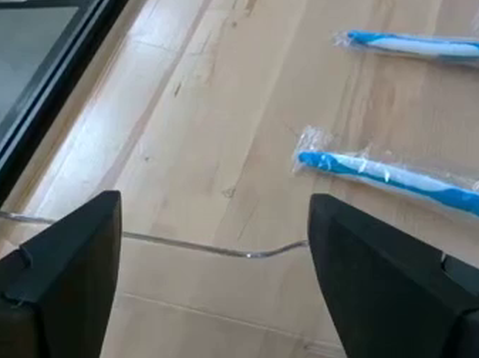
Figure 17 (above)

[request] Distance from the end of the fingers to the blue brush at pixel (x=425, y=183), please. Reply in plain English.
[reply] The blue brush at pixel (x=425, y=183) lies roughly 16.4 centimeters from the fingertips.
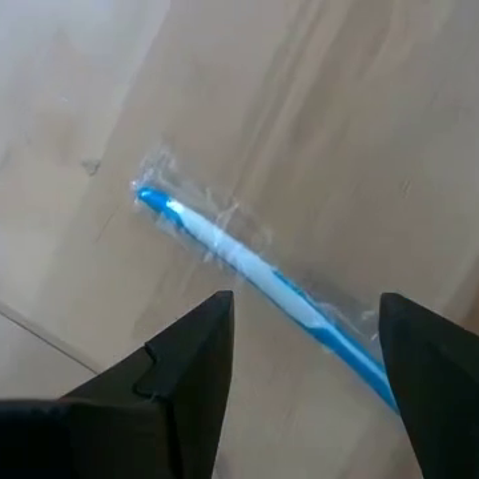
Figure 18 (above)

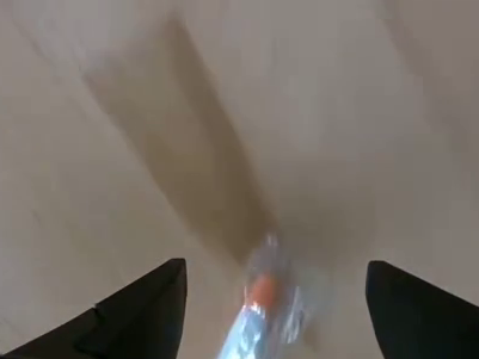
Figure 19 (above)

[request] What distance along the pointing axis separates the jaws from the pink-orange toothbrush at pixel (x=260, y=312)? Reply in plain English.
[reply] The fingertips would draw level with the pink-orange toothbrush at pixel (x=260, y=312) after a forward move of 0.8 centimeters.
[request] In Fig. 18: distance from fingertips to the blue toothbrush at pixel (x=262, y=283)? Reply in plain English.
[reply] The blue toothbrush at pixel (x=262, y=283) sits 3.9 centimeters from the gripper's fingertips.
